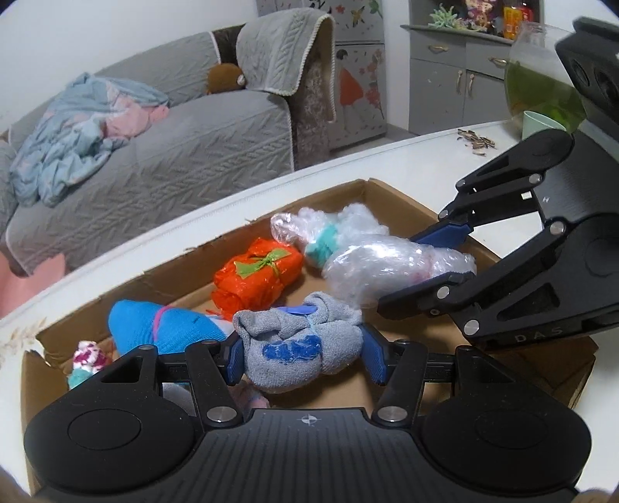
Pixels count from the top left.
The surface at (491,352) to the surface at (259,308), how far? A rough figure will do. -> 0.13 metres
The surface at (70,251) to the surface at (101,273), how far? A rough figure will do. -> 0.76 metres
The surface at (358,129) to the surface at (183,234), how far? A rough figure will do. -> 1.37 metres
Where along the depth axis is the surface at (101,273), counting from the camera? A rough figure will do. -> 0.26 metres
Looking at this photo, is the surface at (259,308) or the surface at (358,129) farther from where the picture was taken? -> the surface at (358,129)
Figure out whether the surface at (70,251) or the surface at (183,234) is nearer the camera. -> the surface at (183,234)
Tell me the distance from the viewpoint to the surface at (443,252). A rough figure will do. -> 0.15 metres
